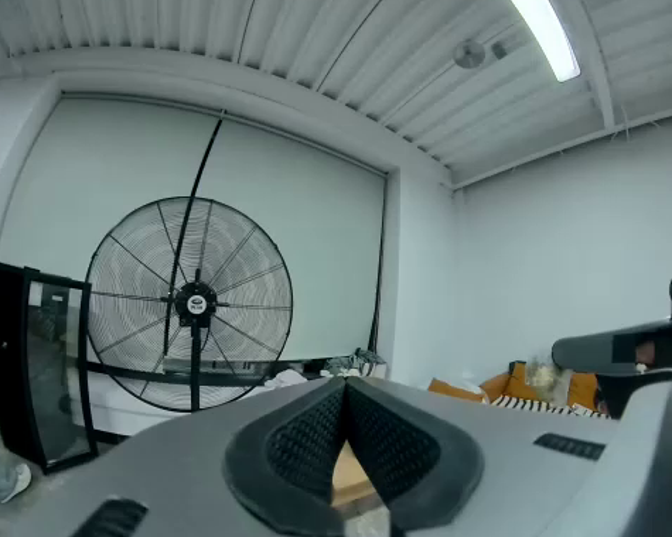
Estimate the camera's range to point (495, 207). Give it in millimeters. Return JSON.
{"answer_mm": 1775}

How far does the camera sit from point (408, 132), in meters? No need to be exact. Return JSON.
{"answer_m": 1.74}

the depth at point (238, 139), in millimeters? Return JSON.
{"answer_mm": 1360}

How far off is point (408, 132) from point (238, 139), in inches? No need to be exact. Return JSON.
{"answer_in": 58}

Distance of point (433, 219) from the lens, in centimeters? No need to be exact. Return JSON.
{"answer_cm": 199}

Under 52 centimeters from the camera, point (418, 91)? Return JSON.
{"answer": false}

